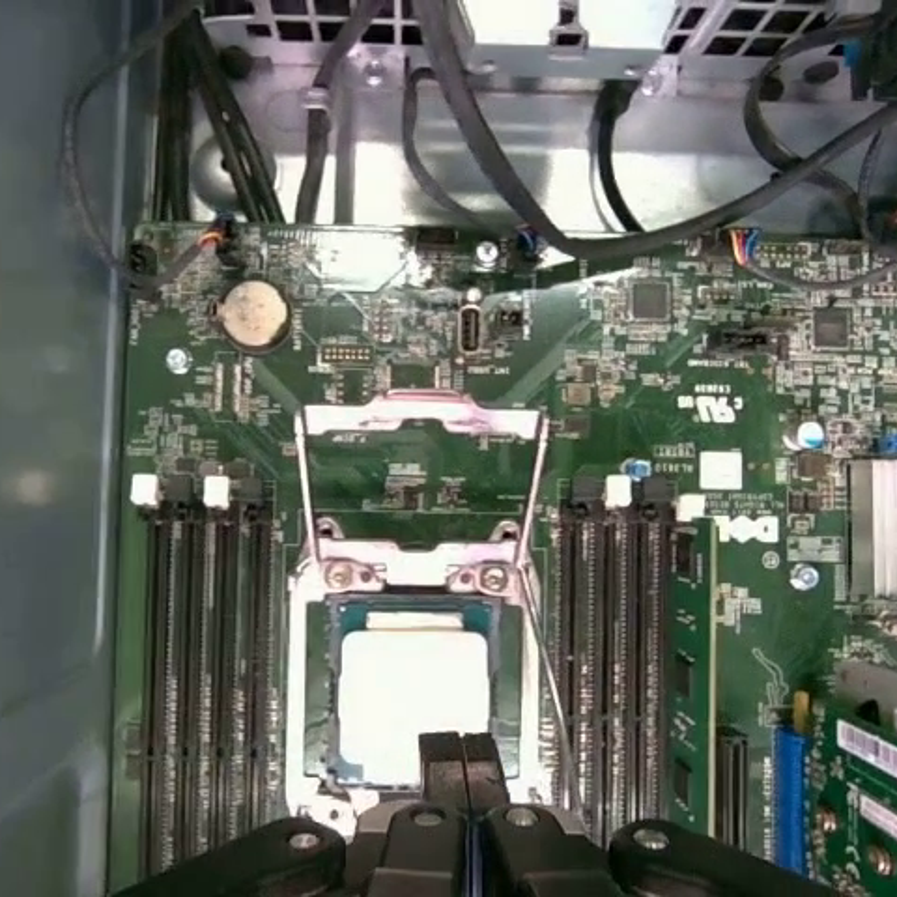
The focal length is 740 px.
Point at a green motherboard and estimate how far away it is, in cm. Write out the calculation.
Pixel: (705, 400)
Endpoints: (118, 557), (854, 557)
Size in pixels = 854 - 118 = 736 px
Actual size ≈ 22.7 cm
Distance = focal length * actual size / size in pixels = 740 * 22.7 / 736 = 22.8 cm
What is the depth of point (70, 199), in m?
0.196
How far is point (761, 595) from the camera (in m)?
0.228
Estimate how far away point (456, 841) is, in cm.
9.9
